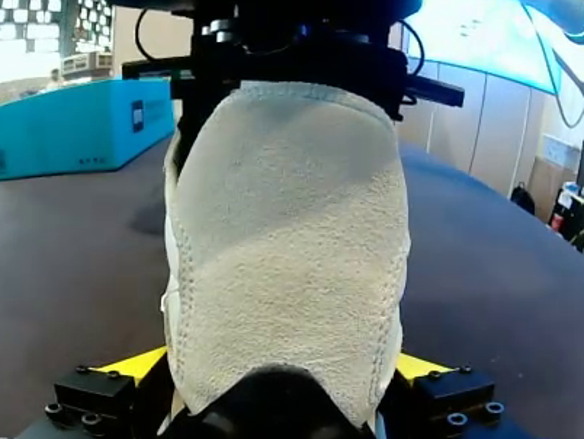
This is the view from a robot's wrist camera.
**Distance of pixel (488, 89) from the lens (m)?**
around 1.978m

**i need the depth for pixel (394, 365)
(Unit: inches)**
around 3.2in

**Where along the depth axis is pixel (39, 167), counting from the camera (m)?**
around 0.381m

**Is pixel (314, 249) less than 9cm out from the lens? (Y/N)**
Y

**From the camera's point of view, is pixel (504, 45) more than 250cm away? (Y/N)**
N

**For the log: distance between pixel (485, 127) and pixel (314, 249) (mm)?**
around 2715mm

